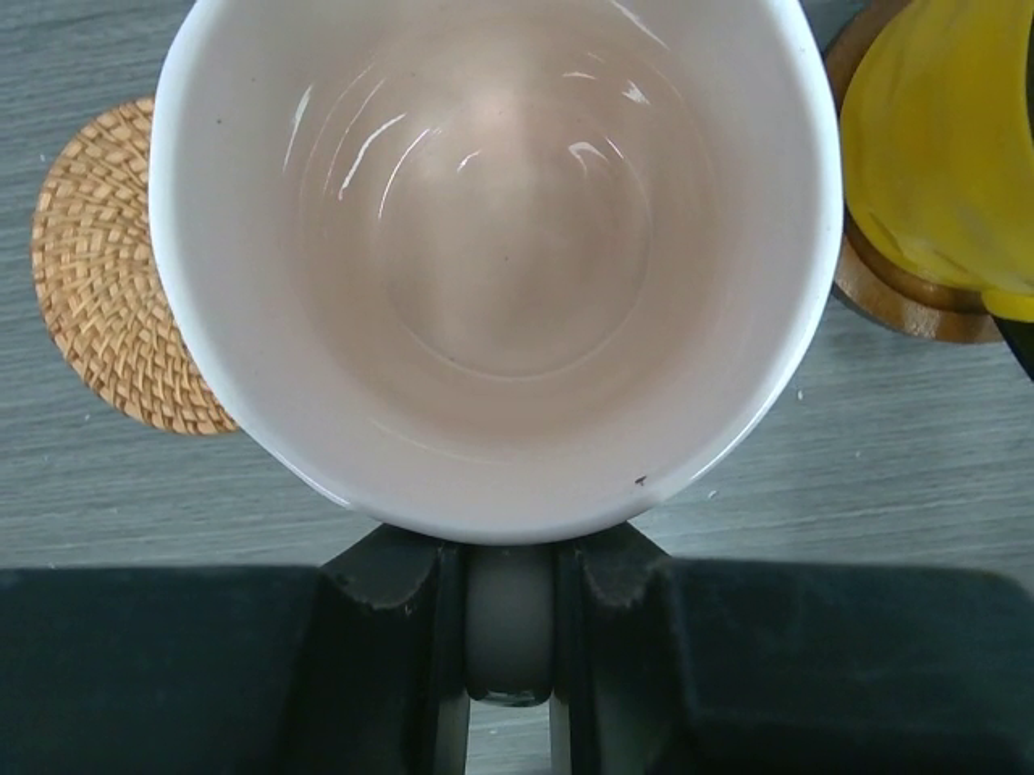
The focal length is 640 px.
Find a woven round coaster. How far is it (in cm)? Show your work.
Location: (113, 330)
Endpoints: (78, 134), (152, 425)
Size in pixels = sqrt((152 - 78)^2 + (425 - 134)^2) = 300 px
True size: about 9.4 cm
Depth = focal length * true size / size in pixels = 640 * 9.4 / 300 = 20.1 cm
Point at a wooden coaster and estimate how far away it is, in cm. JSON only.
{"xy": [889, 294], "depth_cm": 18.5}
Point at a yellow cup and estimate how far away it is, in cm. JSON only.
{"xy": [934, 120], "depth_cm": 12.4}
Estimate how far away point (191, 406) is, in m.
0.208
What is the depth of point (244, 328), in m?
0.093
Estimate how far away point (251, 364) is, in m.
0.091
